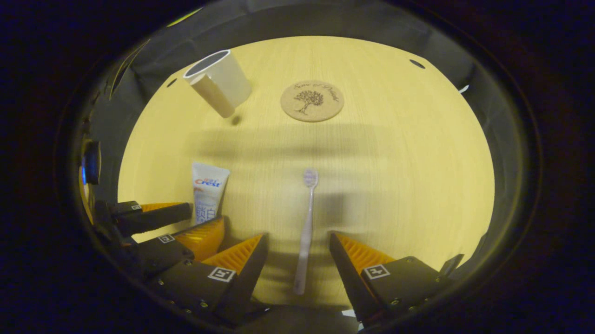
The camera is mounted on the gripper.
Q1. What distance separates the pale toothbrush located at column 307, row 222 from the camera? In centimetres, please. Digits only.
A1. 15.6

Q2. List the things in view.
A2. Mug, coaster, toothbrush, toothpaste tube, table, gripper fingers

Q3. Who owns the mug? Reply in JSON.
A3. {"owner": null, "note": "can't tell from the photo"}

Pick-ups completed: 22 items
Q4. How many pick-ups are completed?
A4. 22 items have been picked up.

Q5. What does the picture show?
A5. A fisheye view from a gripper shows a pale wooden table with a toothbrush, a tube of Crest, a white mug and a round coaster with a tree design.

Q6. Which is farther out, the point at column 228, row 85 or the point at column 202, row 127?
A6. point at column 202, row 127

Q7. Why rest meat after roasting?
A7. Resting lets the juices settle back through the meat, so it stays moist when cut.

